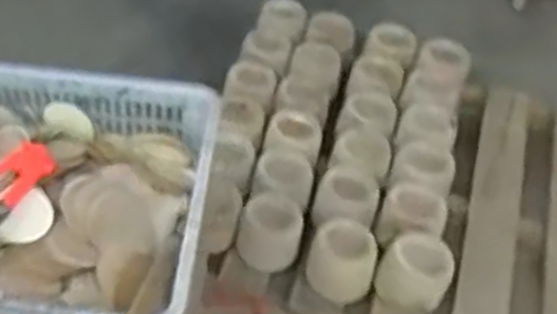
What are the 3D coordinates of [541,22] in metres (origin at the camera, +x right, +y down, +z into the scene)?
(0.741, -0.390, 2.350)

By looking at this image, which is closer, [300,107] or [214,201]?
[214,201]

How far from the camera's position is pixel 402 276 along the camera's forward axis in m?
1.582

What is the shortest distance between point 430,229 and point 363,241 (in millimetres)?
138

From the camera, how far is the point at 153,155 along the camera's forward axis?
1131mm

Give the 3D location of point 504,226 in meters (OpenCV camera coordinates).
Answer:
(0.483, 0.149, 1.805)

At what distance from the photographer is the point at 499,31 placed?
2363mm

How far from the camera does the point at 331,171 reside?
1.709 meters

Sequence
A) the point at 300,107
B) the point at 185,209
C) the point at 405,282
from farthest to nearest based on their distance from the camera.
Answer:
1. the point at 300,107
2. the point at 405,282
3. the point at 185,209

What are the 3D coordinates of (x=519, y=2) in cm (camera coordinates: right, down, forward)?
(69.5, -45.8, 239.0)

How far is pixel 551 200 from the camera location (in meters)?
1.875

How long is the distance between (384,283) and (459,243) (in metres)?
0.285

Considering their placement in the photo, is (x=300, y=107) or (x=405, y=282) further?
(x=300, y=107)

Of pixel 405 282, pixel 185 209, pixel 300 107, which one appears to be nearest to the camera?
pixel 185 209

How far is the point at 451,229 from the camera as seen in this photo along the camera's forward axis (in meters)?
1.824

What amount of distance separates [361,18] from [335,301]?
46.41 inches

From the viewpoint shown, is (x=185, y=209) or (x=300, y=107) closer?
(x=185, y=209)

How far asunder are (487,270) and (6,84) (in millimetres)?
1076

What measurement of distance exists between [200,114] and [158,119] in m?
0.066

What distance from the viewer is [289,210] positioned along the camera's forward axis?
1627 mm

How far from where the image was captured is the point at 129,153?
1130 millimetres

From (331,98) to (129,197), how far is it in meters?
0.951

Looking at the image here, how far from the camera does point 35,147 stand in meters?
1.038
